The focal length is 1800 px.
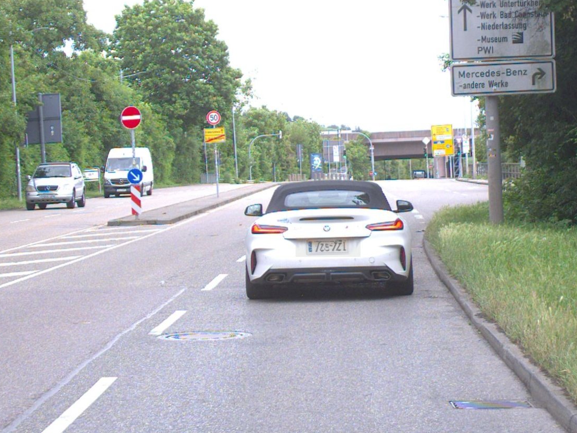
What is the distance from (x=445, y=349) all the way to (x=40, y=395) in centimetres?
395

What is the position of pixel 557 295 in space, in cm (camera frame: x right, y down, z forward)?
(225, 66, 1500)

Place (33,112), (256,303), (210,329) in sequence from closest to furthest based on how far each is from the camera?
(210,329)
(256,303)
(33,112)

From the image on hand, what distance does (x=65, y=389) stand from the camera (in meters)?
12.5

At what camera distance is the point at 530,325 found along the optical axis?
13.9m

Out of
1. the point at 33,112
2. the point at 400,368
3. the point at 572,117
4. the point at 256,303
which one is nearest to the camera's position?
the point at 400,368

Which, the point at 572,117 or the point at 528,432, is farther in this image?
the point at 572,117

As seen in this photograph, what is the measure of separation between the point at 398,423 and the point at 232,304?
954 centimetres

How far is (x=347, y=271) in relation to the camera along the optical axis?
1873 cm

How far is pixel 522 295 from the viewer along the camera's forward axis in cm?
1577

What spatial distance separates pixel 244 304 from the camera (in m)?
19.9

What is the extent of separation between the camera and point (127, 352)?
49.1 feet

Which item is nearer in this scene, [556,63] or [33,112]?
[556,63]

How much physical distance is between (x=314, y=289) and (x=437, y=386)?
22.4 feet

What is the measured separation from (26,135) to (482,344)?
58.7 meters

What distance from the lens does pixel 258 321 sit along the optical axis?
1784 cm

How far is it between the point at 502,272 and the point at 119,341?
4203 millimetres

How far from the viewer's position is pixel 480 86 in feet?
107

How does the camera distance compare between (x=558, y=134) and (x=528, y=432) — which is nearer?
(x=528, y=432)

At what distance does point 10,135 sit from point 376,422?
62.2m

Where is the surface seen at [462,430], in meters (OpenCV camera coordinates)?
(1.00, 1.21, 10.29)

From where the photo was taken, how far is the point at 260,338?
1593 centimetres

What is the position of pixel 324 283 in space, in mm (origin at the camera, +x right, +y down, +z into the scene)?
(379, 692, 18743)
